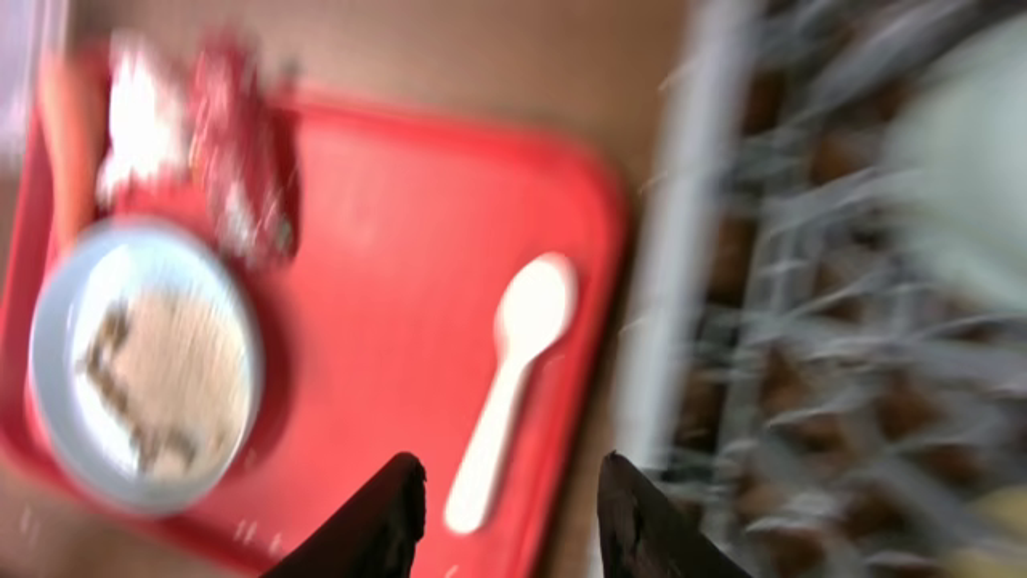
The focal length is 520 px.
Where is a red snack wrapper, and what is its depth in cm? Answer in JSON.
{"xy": [233, 137], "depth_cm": 30.1}
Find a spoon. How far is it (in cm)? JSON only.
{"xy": [536, 304], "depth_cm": 28.4}
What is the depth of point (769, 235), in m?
0.249
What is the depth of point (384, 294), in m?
0.311
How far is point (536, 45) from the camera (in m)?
0.290
